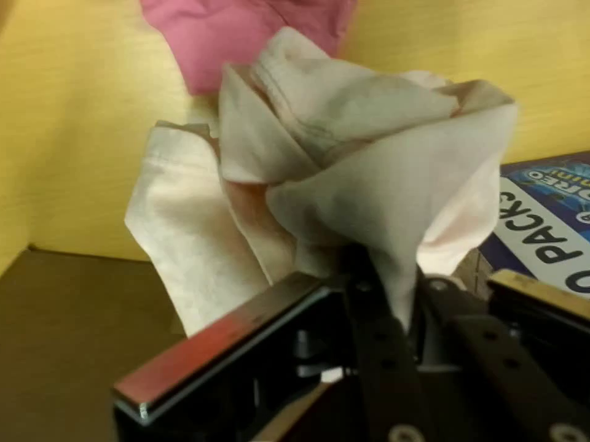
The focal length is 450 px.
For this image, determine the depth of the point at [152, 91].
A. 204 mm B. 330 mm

B

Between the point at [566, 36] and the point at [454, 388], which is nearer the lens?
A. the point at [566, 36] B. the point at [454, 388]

B

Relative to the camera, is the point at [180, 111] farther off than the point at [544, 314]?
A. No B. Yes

B

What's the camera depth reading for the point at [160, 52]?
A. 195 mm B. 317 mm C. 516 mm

B

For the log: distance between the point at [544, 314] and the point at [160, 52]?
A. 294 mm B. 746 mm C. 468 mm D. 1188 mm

A

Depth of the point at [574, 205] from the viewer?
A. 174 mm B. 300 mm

B

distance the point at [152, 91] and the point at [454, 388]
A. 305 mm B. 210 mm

A

